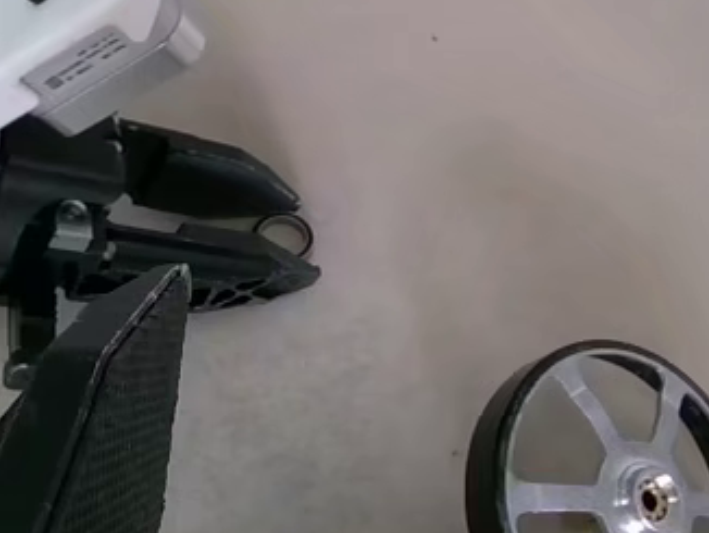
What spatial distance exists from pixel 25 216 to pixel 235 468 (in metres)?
0.085

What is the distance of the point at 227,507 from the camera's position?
222mm

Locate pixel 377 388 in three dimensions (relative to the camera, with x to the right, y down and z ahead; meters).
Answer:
(0.007, 0.034, 0.248)

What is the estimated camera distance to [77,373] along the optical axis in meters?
0.077

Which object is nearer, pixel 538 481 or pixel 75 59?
pixel 75 59

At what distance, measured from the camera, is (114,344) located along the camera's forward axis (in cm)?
8.1

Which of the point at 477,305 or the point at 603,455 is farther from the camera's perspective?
the point at 477,305

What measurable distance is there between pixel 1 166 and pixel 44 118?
0.016 meters

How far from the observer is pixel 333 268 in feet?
0.880

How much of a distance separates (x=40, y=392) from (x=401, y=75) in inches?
10.41

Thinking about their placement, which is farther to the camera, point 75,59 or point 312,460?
point 312,460

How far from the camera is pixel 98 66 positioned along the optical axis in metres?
0.172

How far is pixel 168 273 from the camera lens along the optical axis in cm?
9.8

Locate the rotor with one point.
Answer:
[616,512]

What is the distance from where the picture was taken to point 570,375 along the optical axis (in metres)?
0.215

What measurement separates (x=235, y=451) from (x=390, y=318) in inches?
2.42

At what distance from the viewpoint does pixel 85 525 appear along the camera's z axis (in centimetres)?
7.2

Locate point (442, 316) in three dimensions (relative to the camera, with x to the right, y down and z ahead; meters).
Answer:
(0.027, 0.015, 0.265)
